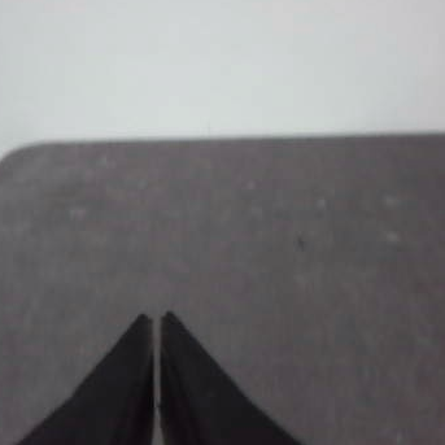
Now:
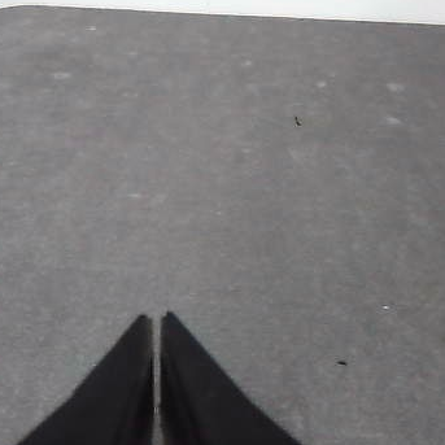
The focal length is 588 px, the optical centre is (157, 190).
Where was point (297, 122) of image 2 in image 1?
[301, 244]
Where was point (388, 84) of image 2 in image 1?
[385, 199]
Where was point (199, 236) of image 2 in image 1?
hidden
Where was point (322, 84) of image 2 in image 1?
[322, 203]
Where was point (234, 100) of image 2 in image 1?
[239, 225]
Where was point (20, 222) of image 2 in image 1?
[44, 369]
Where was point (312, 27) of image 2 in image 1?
[308, 145]
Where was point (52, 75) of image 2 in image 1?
[69, 213]
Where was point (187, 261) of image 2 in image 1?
hidden
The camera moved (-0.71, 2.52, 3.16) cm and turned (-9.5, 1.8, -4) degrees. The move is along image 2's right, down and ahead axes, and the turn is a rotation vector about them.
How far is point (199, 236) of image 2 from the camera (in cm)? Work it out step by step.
Match in image 1: hidden, so can't triangulate
Estimated depth ≈ 34.0 cm
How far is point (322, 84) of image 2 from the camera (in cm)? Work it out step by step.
Match in image 1: (322, 203)
Lens distortion: small
With the camera's turn undone = (322, 203) rotated by (9.5, -1.8, 4) degrees = (306, 116)
Parallax in y = 116 − 84 = 32 px
Pixels from centre = 116 − 190 = -74 px
Depth = (focal length × move down − pixels from centre × move ahead) / parallax = (588 × 2.52 − (-74) × 3.16) / 32 = (1481.76 − (-233.84)) / 32 = 1715.6 / 32 = 53.6 cm
